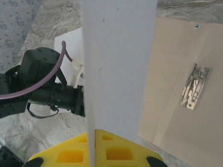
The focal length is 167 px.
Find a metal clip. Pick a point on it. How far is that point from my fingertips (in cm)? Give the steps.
Where the fingertips would meet: pixel (94, 139), depth ~ 9.3 cm
Metal clip: pixel (193, 86), depth ~ 36.5 cm
Forward = object depth - fingertip depth = 36.5 - 9.3 = 27.2 cm
Right of the fingertips ~ 22.0 cm
Down from the fingertips ~ -1.3 cm
Distance = sqrt(forward**2 + right**2 + down**2) = sqrt(27.2**2 + 22.0**2 + (-1.3)**2) = 35.0 cm
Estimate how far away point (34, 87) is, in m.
0.302
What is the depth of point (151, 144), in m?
0.373
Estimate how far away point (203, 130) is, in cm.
33.2
